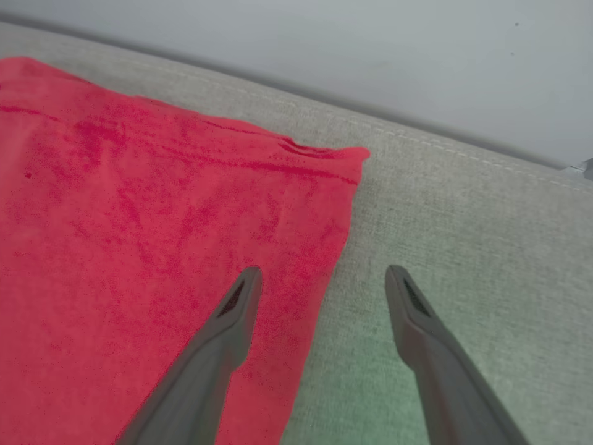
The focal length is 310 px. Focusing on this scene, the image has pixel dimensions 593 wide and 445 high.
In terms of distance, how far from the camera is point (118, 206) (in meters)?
0.182

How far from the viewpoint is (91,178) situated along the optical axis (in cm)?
17.9

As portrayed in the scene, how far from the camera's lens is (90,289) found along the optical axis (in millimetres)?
168

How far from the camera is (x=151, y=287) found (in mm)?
170

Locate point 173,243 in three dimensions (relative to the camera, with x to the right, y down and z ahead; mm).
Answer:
(-70, 12, 179)

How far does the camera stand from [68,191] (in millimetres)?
180

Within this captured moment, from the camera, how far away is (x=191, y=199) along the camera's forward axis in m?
0.185

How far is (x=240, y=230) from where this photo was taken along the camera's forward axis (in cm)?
18.1

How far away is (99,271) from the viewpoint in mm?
172

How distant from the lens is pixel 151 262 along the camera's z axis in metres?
0.176
